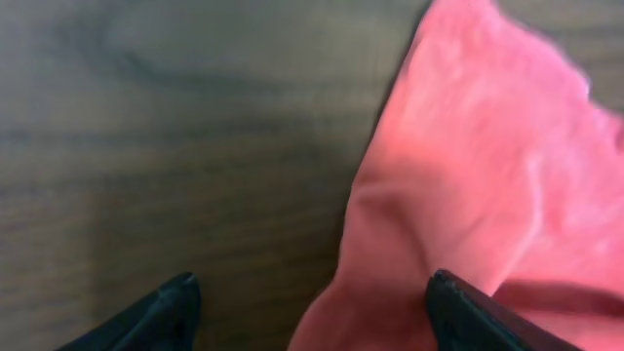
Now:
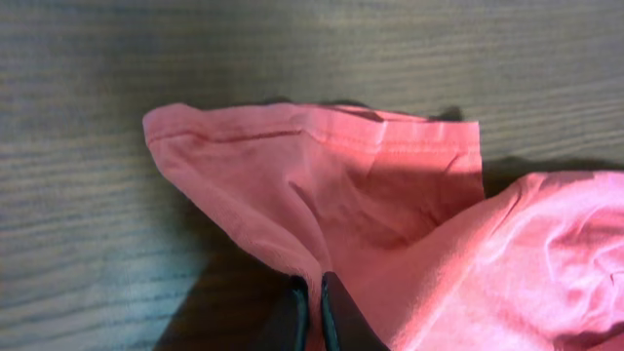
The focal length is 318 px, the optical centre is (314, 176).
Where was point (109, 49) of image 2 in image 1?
[204, 221]
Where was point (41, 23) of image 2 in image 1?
[122, 202]
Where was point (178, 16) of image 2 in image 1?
[291, 159]
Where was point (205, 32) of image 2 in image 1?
[327, 175]
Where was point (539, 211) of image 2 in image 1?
out of view
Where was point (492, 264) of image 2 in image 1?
out of view
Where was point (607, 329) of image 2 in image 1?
out of view
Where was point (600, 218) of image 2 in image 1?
out of view
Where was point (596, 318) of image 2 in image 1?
out of view
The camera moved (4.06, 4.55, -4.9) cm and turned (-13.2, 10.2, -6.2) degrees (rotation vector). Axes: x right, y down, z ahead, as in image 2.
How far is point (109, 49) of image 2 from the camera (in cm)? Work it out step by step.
Match in image 1: (204, 221)
Lens distortion: small
Corrected for the turn = (204, 221) rotated by (13.2, -10.2, 6.2) degrees = (135, 132)
Parallax in y = 132 - 49 = 83 px
Pixels from centre = 132 - 176 = -44 px
Depth = (focal length * move down - pixels from centre * move ahead) / parallax = (318 * 4.55 - (-44) * (-4.9)) / 83 = (1446.9 - 215.6) / 83 = 1231.3 / 83 = 14.8 cm
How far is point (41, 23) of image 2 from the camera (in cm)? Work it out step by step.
Match in image 1: (122, 202)
Lens distortion: small
Corrected for the turn = (122, 202) rotated by (13.2, -10.2, 6.2) degrees = (32, 99)
Parallax in y = 99 - 23 = 76 px
Pixels from centre = 99 - 176 = -77 px
Depth = (focal length * move down - pixels from centre * move ahead) / parallax = (318 * 4.55 - (-77) * (-4.9)) / 76 = (1446.9 - 377.3) / 76 = 1069.6 / 76 = 14.1 cm
